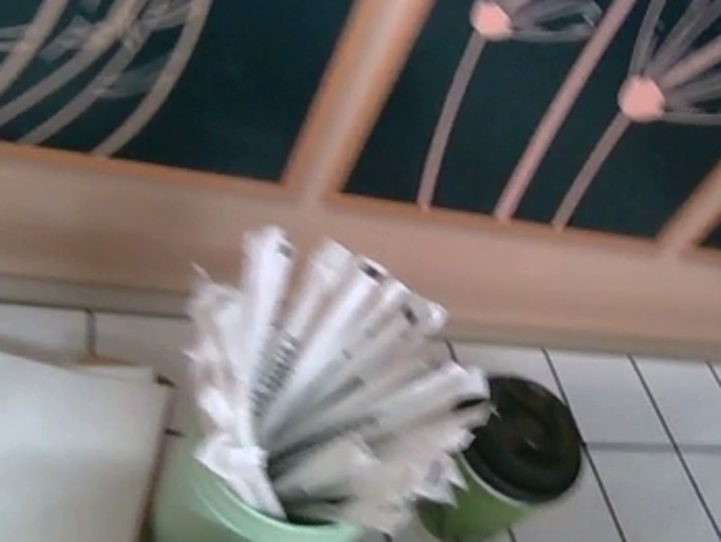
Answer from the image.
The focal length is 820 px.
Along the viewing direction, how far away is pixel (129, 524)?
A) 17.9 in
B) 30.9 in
A
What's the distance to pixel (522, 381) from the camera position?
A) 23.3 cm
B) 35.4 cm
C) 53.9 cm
C
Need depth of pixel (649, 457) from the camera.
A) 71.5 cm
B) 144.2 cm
A
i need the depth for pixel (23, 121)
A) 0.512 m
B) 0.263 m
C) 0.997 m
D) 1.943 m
A
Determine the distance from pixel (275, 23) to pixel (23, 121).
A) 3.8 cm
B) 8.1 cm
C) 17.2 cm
C
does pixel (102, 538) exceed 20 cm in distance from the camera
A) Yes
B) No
A
